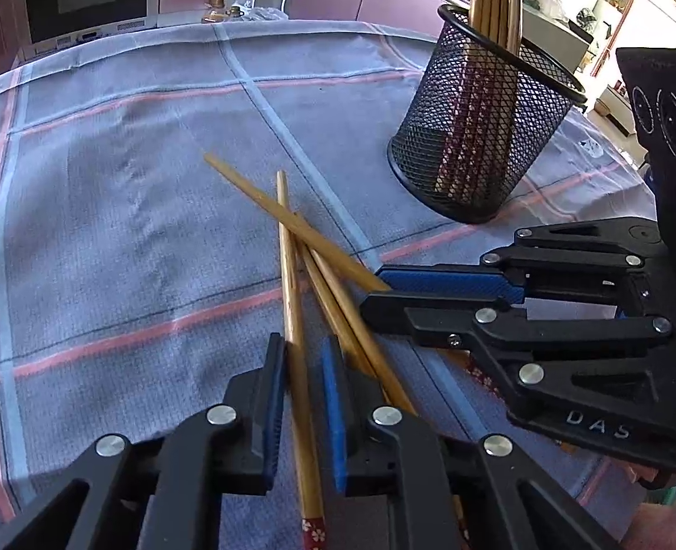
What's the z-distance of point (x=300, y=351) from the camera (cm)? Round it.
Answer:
The camera is 13 cm from point (x=300, y=351).
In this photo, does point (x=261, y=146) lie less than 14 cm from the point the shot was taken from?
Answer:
no
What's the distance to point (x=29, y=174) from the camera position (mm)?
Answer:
Approximately 130 mm.
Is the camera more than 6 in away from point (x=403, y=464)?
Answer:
no
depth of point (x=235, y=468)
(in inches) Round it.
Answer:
About 3 in from the camera.
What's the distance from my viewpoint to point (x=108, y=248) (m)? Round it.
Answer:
Maybe 0.13 m.
